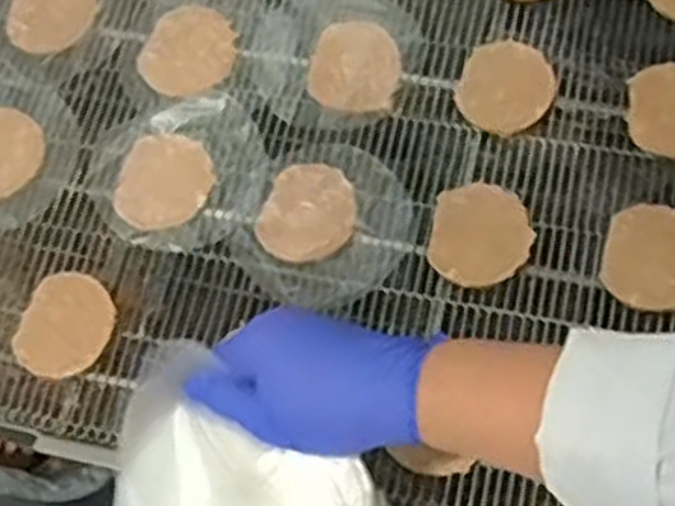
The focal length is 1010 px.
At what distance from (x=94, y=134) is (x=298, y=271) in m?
0.18

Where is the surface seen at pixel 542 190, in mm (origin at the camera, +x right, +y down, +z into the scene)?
(136, -42, 683)

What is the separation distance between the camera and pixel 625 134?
69.2 centimetres

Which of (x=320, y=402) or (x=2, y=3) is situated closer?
(x=320, y=402)

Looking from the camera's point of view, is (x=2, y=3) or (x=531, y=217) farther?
(x=2, y=3)

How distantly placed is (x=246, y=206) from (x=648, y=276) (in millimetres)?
266

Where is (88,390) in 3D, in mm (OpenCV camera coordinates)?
(-161, 89, 649)

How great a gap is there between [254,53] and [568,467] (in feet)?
1.38

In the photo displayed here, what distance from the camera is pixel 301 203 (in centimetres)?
68.0

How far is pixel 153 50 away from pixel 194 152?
0.301ft

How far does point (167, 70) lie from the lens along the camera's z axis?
0.73 meters

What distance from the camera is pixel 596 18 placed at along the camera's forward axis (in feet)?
2.41

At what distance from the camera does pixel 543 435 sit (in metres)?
0.42

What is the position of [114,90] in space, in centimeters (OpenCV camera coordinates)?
(-16.1, -11.7, 73.2)

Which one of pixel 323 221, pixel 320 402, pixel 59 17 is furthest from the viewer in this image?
pixel 59 17

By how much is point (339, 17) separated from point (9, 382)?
0.35 m

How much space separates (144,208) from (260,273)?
0.10m

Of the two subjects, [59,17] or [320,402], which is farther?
[59,17]

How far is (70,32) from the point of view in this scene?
2.467 feet

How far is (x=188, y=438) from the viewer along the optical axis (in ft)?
1.67

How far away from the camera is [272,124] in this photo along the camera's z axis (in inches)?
28.09

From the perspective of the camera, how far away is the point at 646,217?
2.174ft

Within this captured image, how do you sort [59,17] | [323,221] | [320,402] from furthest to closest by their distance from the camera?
[59,17] → [323,221] → [320,402]
